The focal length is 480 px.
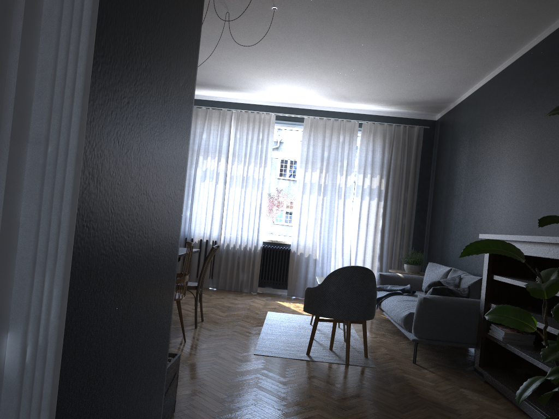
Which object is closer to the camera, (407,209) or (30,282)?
(30,282)

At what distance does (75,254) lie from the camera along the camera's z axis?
108 centimetres

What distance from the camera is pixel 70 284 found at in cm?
107

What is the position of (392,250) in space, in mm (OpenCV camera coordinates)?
(1704, 498, 7315)

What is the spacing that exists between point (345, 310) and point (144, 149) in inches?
111

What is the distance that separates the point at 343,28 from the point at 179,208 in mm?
3308

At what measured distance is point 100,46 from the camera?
110cm

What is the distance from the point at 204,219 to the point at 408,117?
3.55 m

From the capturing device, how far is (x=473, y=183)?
18.7ft

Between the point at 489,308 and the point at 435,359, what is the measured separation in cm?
74

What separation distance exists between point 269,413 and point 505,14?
143 inches

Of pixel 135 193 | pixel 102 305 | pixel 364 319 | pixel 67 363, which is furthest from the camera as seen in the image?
pixel 364 319

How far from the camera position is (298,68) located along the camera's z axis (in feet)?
19.3

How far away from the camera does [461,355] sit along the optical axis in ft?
15.3

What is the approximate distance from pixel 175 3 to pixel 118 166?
0.70 m

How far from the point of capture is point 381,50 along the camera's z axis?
16.6ft

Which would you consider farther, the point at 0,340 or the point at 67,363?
the point at 67,363

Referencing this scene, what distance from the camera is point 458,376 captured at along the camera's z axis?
12.8 feet

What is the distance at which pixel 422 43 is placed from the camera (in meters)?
4.78

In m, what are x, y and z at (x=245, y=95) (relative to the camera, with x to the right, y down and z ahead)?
(-0.51, -1.86, 7.40)

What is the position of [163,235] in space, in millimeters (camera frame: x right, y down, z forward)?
(-428, 67, 1785)

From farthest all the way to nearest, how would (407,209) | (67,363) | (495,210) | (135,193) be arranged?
(407,209), (495,210), (135,193), (67,363)

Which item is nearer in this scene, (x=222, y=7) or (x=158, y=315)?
(x=158, y=315)
